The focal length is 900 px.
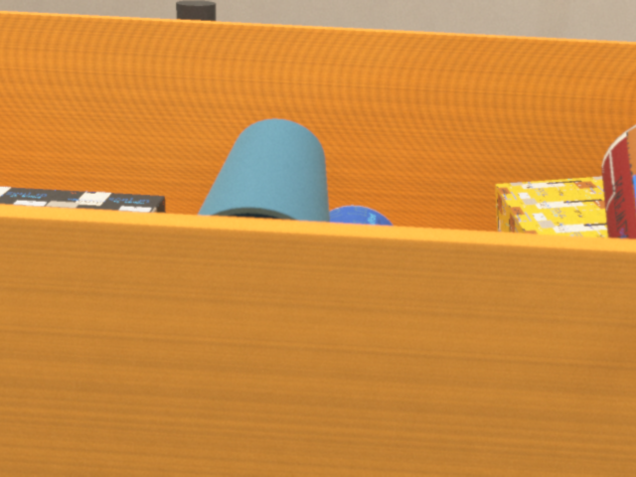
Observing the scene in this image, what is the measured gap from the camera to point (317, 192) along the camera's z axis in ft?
1.324

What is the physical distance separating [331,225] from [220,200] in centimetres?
10.8

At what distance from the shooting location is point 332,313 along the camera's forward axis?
0.286 m

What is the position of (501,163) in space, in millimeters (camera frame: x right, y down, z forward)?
(136, -56, 664)

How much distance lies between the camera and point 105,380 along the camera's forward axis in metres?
0.303

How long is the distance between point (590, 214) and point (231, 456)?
0.284 m

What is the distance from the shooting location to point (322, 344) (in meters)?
0.291

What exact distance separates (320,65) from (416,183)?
0.372ft

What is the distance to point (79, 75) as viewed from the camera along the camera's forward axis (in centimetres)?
66.7

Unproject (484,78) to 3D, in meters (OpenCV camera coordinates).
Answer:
(0.119, -0.115, 0.641)

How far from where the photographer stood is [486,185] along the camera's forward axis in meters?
0.671

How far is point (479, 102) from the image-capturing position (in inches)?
25.52

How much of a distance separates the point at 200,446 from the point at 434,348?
0.088 m

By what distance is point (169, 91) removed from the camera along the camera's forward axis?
0.666 metres

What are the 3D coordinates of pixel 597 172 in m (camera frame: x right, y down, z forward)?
(0.207, -0.049, 0.660)

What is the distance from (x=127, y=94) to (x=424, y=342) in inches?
17.41

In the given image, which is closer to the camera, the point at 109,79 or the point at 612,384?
the point at 612,384

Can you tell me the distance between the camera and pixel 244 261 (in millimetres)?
282

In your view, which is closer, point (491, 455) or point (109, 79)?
point (491, 455)

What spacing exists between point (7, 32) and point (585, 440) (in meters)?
0.526
